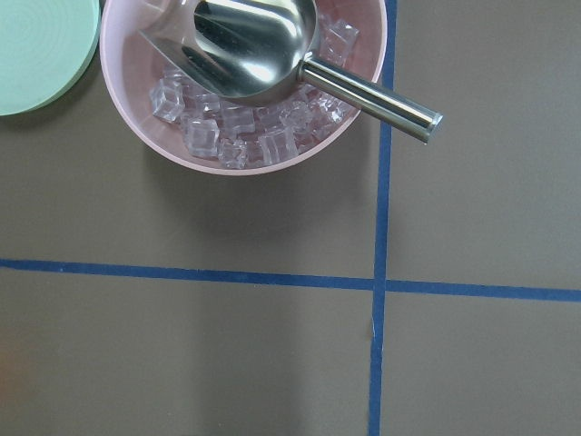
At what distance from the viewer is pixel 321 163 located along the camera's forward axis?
375 millimetres

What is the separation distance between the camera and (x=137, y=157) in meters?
0.388

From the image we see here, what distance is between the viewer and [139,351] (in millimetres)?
375

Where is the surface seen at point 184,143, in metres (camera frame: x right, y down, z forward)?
(-0.086, -0.059, 0.338)

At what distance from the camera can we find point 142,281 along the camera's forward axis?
0.380 meters

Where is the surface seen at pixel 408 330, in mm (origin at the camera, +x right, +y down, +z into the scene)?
(100, 97, 359)

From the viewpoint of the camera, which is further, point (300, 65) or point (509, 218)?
point (509, 218)

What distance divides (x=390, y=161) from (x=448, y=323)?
14.8 cm

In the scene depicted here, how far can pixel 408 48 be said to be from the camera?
0.377 metres

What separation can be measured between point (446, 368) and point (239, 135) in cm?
25.9

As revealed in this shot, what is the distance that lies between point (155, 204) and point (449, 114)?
0.276m

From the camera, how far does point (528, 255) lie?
357mm

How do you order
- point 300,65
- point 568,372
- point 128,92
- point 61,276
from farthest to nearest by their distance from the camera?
point 61,276, point 568,372, point 128,92, point 300,65

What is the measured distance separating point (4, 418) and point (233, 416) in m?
0.213

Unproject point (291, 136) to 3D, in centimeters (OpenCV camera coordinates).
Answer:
(0.0, -6.1, 32.1)

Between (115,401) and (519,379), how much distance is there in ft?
1.147

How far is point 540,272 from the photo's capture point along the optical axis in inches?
13.98

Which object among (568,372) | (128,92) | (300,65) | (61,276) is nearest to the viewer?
(300,65)

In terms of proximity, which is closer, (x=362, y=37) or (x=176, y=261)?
(x=362, y=37)

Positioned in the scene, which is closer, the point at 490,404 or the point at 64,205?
the point at 490,404

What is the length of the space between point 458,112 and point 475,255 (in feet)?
0.414

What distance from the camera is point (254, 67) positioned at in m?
0.284

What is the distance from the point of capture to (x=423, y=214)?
0.365 metres
